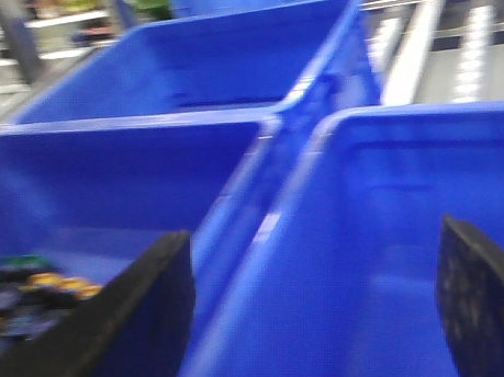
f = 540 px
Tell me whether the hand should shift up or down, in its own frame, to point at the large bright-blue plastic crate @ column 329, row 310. down
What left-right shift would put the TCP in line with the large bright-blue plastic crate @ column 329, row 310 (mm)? right 17 millimeters
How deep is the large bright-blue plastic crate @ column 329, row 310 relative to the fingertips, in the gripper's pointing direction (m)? 0.253 meters
